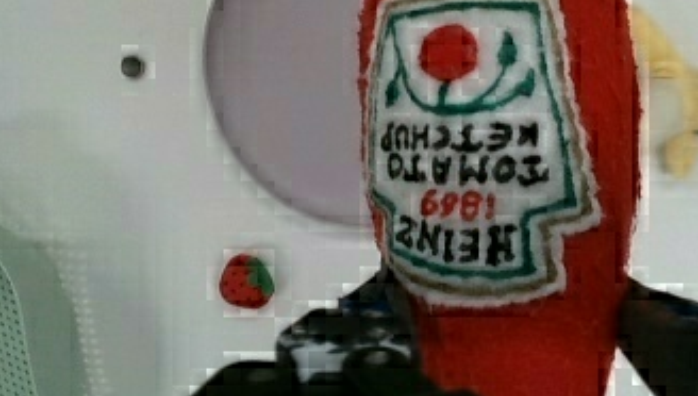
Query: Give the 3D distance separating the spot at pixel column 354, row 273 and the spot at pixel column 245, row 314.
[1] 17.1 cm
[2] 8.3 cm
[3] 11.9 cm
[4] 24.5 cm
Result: 2
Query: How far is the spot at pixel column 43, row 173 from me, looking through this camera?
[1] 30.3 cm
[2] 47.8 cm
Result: 2
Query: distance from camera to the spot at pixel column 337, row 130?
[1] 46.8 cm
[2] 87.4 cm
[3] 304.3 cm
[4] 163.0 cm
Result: 1
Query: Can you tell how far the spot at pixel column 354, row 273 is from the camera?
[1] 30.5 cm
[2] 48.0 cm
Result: 2
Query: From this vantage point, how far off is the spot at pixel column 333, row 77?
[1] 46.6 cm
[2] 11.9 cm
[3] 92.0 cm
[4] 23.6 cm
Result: 1
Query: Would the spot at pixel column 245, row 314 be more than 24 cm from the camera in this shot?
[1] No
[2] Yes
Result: 2
